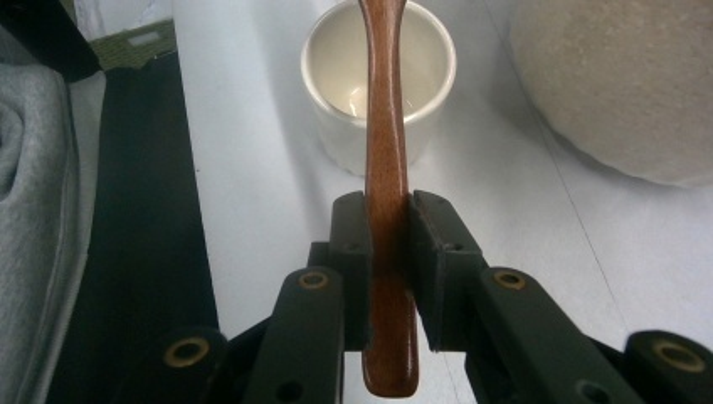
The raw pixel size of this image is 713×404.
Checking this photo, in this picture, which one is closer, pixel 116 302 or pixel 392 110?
pixel 392 110

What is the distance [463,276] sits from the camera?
0.073 meters

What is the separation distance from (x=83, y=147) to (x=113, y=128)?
28 millimetres

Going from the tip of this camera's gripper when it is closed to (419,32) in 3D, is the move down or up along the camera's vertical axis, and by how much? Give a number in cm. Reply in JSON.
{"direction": "up", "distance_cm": 8.0}

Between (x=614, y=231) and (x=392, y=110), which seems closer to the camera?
(x=392, y=110)

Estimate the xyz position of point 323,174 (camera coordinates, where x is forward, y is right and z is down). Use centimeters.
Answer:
(20.9, -1.8, -1.5)

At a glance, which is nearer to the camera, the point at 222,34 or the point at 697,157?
the point at 697,157

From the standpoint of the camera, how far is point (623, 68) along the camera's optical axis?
0.135 m

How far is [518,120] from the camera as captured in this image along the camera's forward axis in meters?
0.213

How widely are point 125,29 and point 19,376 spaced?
89.5 cm

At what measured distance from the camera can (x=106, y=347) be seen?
25.1cm

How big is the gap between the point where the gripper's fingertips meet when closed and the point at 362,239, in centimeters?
3.5

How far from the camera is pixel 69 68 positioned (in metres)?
0.403

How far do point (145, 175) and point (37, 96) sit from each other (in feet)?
0.348

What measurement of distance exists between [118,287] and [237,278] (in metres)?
0.127

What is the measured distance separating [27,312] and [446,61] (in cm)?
29.2

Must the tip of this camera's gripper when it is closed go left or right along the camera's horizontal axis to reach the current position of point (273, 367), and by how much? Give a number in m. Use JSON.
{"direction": "left", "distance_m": 0.020}

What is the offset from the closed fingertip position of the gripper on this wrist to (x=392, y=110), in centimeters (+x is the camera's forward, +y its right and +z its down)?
(-1.6, 0.1, -3.1)

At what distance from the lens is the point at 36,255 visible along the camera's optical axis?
0.240 metres

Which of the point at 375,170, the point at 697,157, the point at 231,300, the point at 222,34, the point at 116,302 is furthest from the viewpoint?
the point at 116,302

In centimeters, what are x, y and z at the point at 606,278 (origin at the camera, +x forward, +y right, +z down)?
(18.9, 13.0, 4.0)

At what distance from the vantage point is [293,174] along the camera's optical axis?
20.9cm

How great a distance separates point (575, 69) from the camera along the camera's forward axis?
0.505 ft

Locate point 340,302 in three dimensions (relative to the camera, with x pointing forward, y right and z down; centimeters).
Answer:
(6.5, -0.3, 1.8)

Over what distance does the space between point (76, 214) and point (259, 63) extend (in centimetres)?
18.5

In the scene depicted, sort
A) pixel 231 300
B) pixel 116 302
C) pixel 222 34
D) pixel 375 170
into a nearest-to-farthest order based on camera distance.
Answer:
pixel 375 170 < pixel 231 300 < pixel 222 34 < pixel 116 302

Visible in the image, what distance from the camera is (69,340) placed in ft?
0.832
